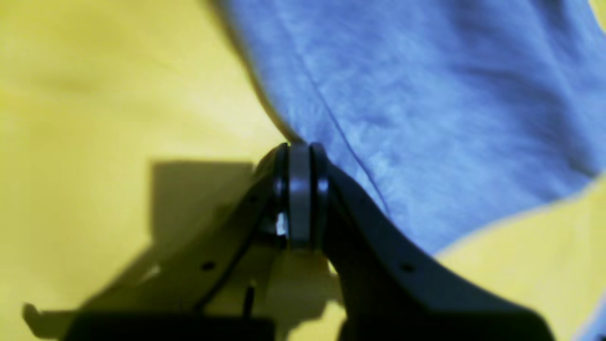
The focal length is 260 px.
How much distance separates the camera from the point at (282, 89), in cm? Maybe 11.7 cm.
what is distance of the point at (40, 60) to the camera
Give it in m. 0.086 m.
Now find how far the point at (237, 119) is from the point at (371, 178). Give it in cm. About 7.5 cm.
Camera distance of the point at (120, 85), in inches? Close to 3.8 in.
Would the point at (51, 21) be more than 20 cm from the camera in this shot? No.
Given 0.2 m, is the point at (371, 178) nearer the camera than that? Yes.
